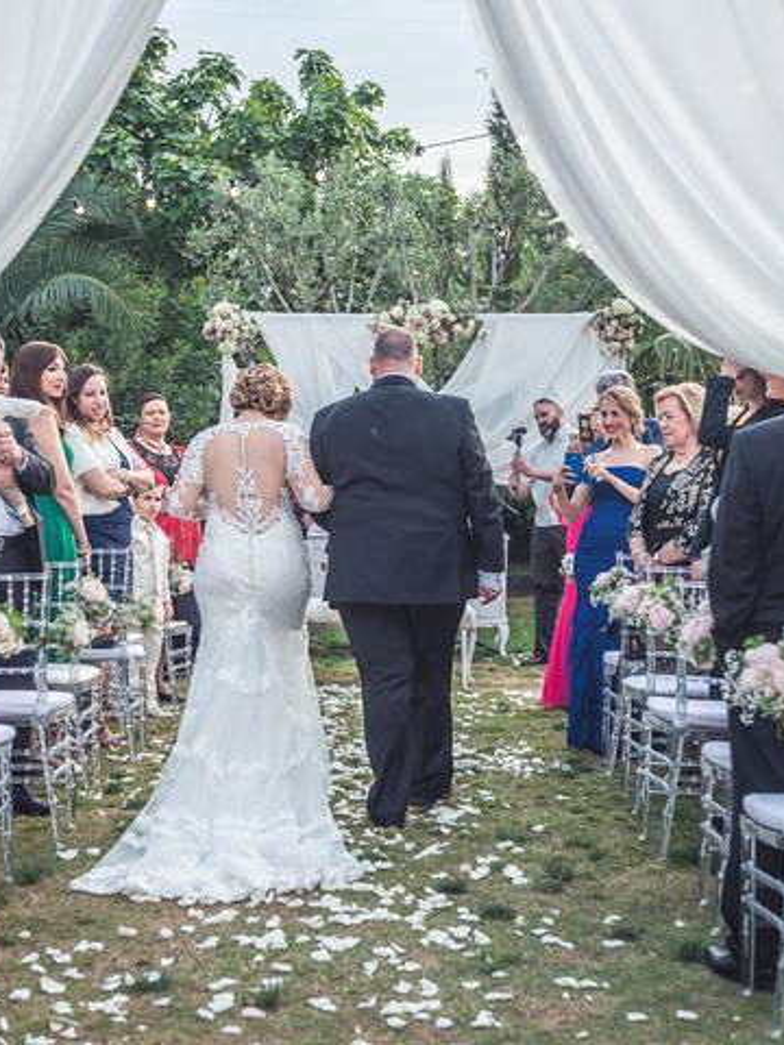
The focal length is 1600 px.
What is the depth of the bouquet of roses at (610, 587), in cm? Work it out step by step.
Endpoints: (591, 604), (632, 571)
True span: about 23.5 cm
Apparent span = sqrt((632 - 591)^2 + (604 - 571)^2) = 53 px
Distance = focal length * true span / apparent span = 1600 * 23.5 / 53 = 709.4 cm
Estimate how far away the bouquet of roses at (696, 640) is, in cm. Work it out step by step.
Endpoints: (702, 602), (706, 670)
True span: about 22.2 cm
Apparent span = sqrt((706 - 702)^2 + (670 - 602)^2) = 68 px
Distance = focal length * true span / apparent span = 1600 * 22.2 / 68 = 522.4 cm
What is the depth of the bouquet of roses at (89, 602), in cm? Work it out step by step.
Endpoints: (77, 578), (109, 621)
True span: about 23.8 cm
Apparent span = sqrt((109 - 77)^2 + (621 - 578)^2) = 54 px
Distance = focal length * true span / apparent span = 1600 * 23.8 / 54 = 705.2 cm
